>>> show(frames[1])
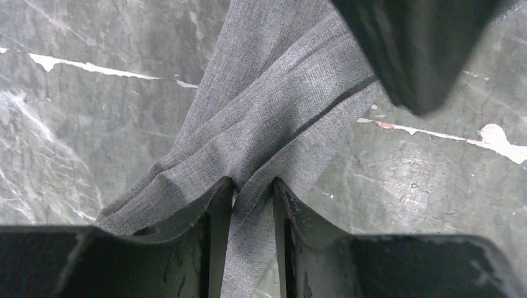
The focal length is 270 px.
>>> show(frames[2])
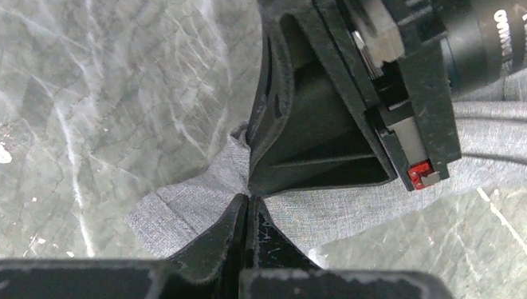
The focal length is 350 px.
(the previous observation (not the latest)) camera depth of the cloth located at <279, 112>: 13.7 centimetres.
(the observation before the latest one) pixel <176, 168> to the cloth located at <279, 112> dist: 6.8 centimetres.
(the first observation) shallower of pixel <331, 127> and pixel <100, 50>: Pixel <331, 127>.
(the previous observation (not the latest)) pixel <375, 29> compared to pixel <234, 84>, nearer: Pixel <375, 29>.
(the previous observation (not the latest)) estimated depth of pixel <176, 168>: 15.4 centimetres.
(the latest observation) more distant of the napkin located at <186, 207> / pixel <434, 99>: The napkin located at <186, 207>.
